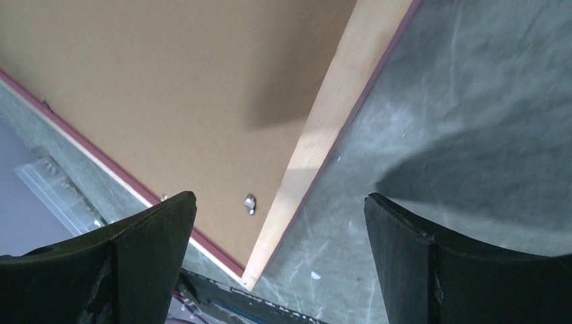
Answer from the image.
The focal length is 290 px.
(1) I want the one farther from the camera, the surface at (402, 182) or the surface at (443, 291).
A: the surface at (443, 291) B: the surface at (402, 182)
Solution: B
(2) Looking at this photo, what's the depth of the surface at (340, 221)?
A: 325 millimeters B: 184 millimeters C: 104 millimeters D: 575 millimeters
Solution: B
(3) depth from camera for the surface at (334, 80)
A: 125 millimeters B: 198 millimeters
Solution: A
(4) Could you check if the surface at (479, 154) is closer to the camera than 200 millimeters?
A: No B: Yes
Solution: B
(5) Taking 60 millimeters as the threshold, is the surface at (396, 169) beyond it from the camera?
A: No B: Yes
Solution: B
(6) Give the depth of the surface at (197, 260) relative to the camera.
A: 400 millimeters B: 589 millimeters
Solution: A
